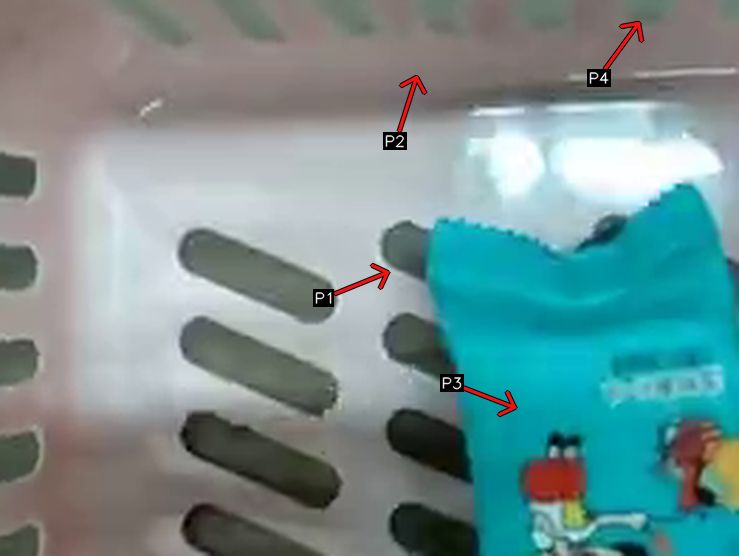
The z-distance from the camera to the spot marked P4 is 18.8 cm.
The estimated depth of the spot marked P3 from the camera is 17.8 cm.
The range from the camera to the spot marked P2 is 20.8 cm.
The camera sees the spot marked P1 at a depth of 21.6 cm.
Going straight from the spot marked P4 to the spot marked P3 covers 7.1 cm.
